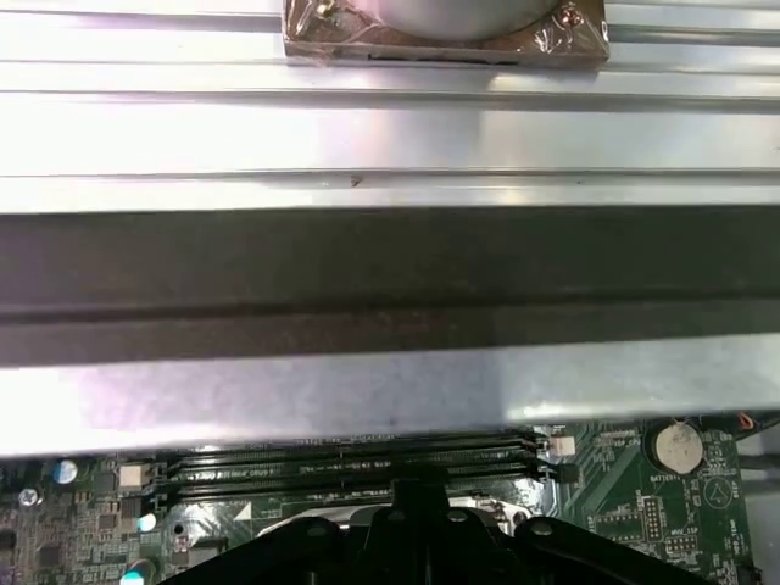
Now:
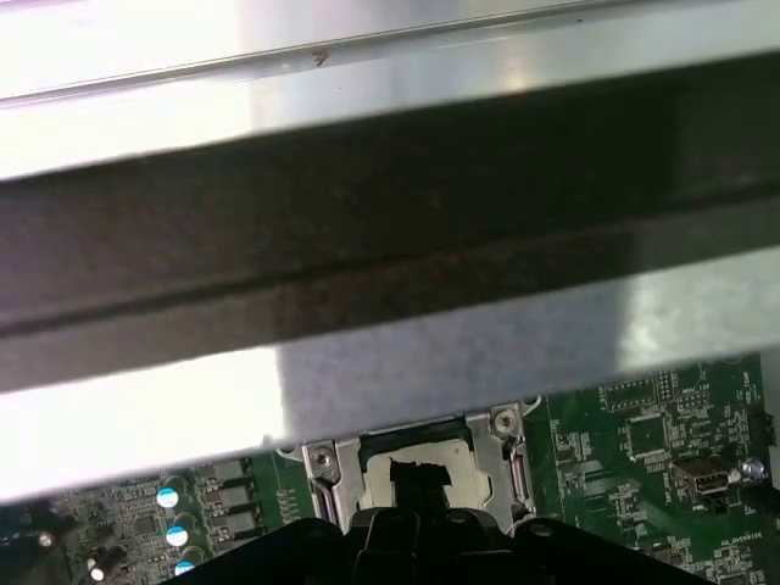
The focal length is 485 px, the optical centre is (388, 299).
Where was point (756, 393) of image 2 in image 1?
[743, 543]
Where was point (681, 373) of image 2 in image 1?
[669, 512]
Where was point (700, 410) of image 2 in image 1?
[688, 555]
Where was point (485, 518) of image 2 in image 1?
on the gripper
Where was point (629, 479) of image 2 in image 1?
out of view
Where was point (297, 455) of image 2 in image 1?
hidden
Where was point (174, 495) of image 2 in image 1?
[144, 580]
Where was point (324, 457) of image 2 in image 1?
hidden
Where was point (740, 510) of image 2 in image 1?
out of view
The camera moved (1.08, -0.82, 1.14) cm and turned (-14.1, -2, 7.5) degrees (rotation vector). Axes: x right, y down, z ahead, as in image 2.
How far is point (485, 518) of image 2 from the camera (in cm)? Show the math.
Same point in image 1: it moves with the camera, so can't triangulate
Depth by eye ≈ 11.4 cm
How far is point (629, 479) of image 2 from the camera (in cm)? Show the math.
Same point in image 1: out of view, so can't triangulate
Depth by eye ≈ 19.6 cm
